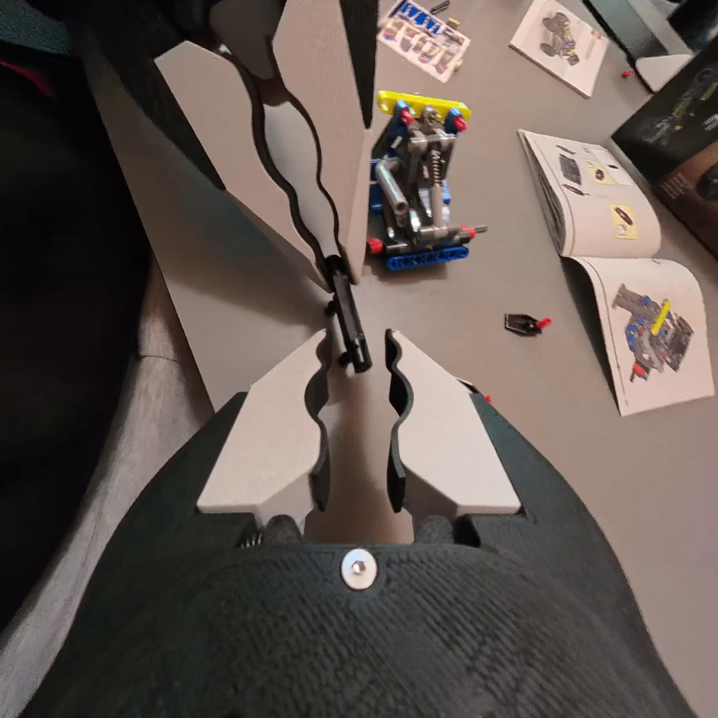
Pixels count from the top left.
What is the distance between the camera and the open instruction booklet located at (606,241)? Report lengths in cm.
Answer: 25 cm
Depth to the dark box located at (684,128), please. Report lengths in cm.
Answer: 27 cm
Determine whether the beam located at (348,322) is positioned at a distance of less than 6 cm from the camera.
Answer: No
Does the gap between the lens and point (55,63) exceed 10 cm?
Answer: Yes
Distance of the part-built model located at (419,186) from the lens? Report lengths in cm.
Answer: 18 cm
